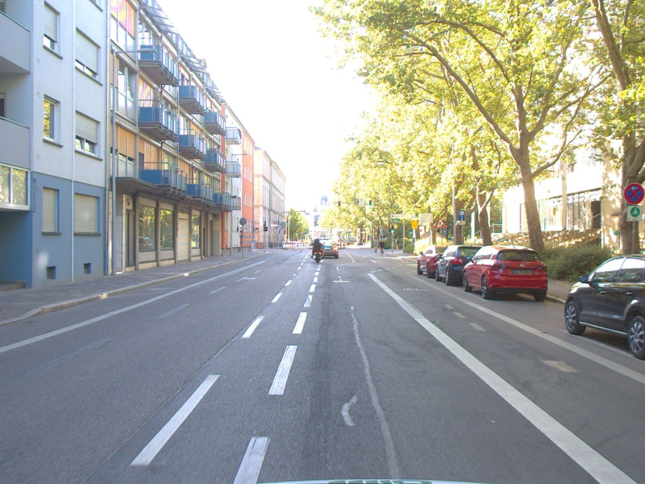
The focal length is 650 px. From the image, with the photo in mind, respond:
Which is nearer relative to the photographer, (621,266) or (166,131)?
(621,266)

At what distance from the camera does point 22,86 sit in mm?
19902

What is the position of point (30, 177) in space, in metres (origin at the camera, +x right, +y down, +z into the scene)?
(-8.75, -1.84, 19.85)

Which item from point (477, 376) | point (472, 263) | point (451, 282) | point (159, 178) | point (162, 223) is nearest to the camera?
point (477, 376)

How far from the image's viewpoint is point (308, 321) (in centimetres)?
1262

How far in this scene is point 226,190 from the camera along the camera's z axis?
5780cm

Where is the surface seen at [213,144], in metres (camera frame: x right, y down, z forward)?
(-8.64, -7.43, 52.10)

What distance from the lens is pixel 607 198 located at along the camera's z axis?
18922 millimetres

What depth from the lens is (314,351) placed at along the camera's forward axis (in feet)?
29.8

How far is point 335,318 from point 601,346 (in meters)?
5.19

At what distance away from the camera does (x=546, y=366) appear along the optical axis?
26.9ft

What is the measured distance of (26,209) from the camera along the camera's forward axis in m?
19.6

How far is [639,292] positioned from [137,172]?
1001 inches

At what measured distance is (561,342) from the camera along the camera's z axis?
1039 centimetres

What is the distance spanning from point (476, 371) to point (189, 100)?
1333 inches

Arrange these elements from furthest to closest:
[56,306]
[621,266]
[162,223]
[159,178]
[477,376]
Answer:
1. [162,223]
2. [159,178]
3. [56,306]
4. [621,266]
5. [477,376]

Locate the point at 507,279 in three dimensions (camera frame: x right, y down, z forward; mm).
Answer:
(5143, 990, 17952)

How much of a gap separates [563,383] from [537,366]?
0.94m

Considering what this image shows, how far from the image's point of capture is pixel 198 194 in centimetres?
3887

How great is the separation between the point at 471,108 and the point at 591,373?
85.0 ft

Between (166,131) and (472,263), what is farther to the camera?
(166,131)

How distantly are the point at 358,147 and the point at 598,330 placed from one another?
171ft

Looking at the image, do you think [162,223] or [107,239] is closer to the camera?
[107,239]
